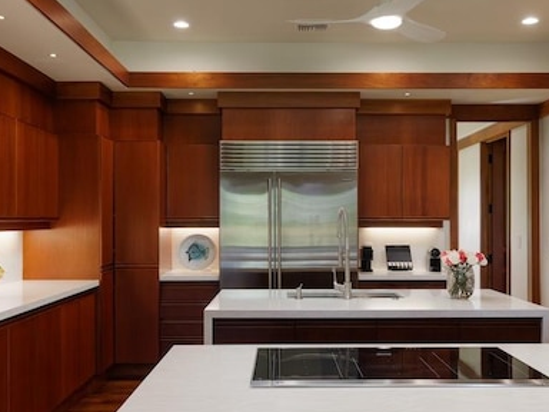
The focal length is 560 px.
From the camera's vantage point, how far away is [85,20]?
425cm

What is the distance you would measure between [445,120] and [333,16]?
175cm

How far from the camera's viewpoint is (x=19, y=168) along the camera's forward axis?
13.1 ft

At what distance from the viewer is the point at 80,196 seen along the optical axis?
471 centimetres

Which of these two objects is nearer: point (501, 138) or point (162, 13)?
point (162, 13)

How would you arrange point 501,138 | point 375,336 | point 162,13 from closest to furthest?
point 375,336 < point 162,13 < point 501,138

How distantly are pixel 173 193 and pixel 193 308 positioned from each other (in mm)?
1094

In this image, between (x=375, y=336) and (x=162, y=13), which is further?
(x=162, y=13)

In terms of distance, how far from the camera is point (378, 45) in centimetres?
493

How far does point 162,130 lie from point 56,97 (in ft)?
3.37

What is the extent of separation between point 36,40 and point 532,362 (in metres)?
3.30

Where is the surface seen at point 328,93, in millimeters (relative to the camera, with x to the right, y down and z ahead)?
(479, -997, 5083)

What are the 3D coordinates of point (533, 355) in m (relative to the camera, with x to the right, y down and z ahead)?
(0.93, 0.53, 1.98)

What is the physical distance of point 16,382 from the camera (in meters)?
3.21

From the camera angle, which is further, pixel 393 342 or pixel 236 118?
pixel 236 118

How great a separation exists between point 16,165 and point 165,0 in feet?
5.06

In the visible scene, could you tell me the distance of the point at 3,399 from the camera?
10.1ft

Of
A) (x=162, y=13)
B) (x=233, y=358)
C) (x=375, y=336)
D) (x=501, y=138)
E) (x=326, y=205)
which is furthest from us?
(x=501, y=138)

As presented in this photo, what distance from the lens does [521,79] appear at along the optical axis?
491 centimetres

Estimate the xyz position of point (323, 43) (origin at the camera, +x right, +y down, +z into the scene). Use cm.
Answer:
(43, -140, 495)

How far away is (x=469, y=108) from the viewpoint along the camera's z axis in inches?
219

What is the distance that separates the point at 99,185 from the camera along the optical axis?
4.71 metres

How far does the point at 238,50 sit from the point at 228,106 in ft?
1.61
